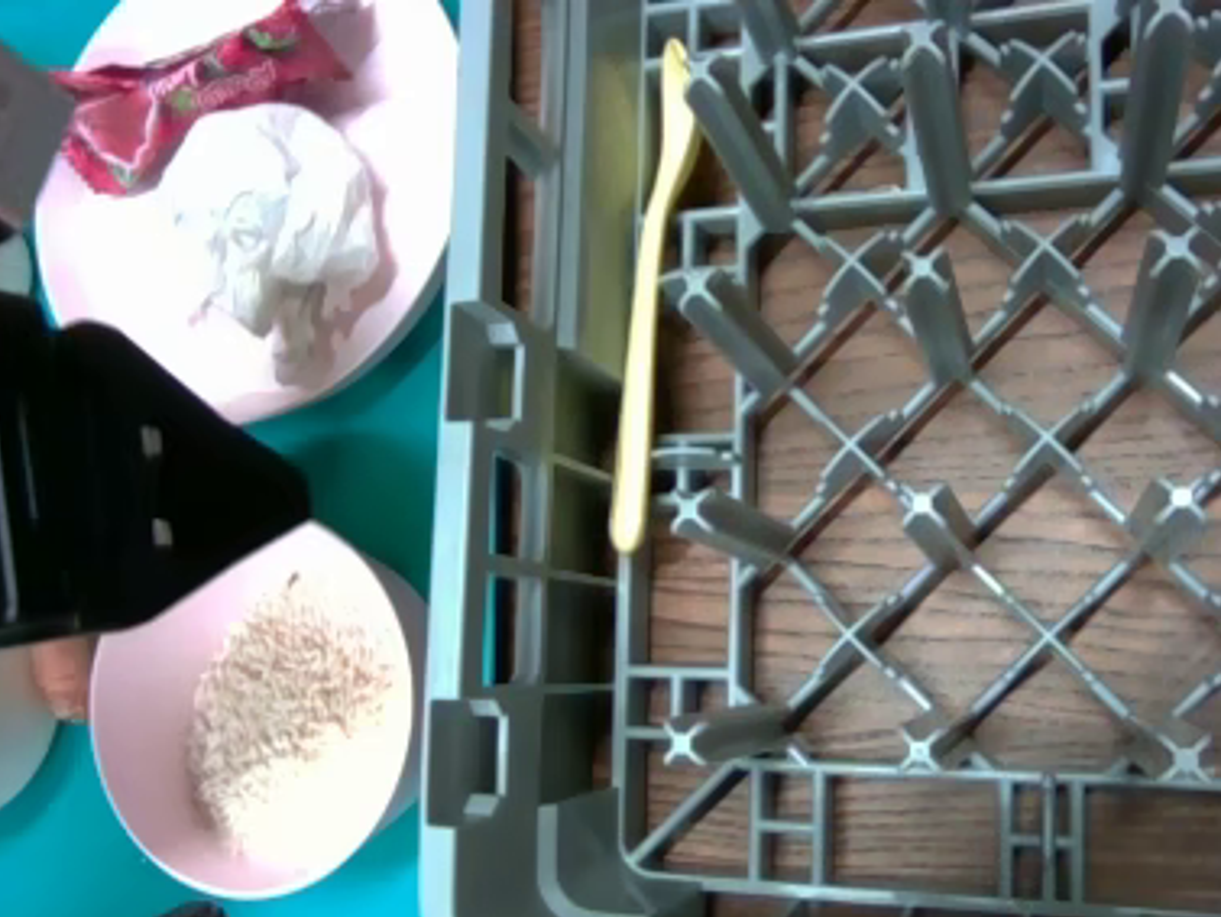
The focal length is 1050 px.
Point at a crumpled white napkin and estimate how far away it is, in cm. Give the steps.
Location: (283, 212)
Edges: (185, 140), (352, 294)
Size in the image = √((352 − 185)² + (294 − 140)²) = 227 px
Real size ≈ 7.8 cm
Distance from the camera = focal length × real size / size in the image = 1050 × 7.8 / 227 = 36.1 cm
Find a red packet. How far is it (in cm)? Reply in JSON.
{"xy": [199, 79], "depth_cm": 35.1}
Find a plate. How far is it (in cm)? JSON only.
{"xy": [150, 241], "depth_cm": 39.3}
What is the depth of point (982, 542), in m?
0.31
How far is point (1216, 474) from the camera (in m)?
0.28
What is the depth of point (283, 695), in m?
0.35
